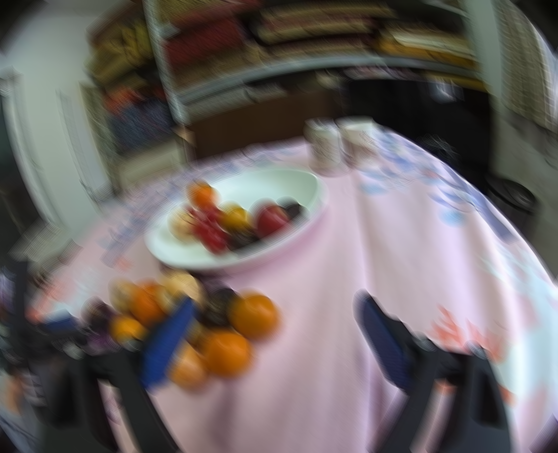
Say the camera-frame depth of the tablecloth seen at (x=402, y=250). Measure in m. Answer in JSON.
{"value_m": 0.201}
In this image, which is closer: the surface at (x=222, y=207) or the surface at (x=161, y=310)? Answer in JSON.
{"value": "surface at (x=161, y=310)"}
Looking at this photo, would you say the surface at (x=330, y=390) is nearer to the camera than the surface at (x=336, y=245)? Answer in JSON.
{"value": true}
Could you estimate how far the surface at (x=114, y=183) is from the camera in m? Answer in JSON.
{"value_m": 1.266}
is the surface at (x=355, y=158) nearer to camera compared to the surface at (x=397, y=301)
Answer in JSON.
{"value": false}
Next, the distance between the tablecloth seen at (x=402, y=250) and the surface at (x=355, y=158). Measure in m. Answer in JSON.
{"value_m": 0.246}
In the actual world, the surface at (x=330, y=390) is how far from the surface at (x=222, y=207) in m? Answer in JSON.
{"value_m": 0.315}
